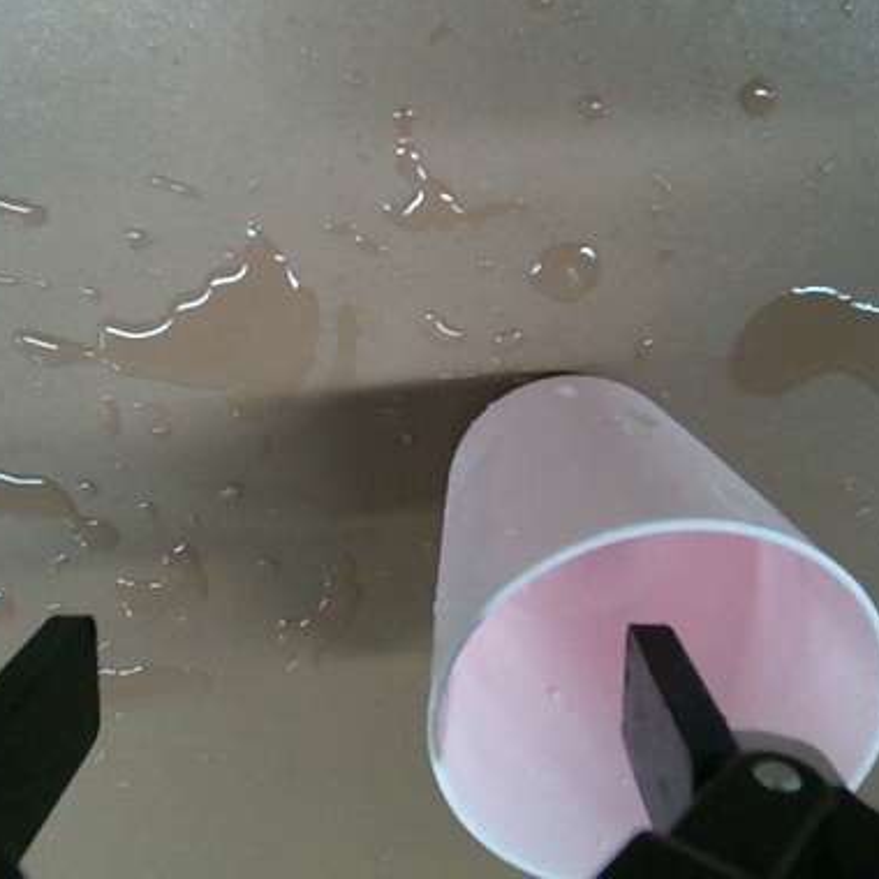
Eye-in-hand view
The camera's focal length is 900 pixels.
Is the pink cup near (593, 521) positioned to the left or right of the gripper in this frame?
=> Right
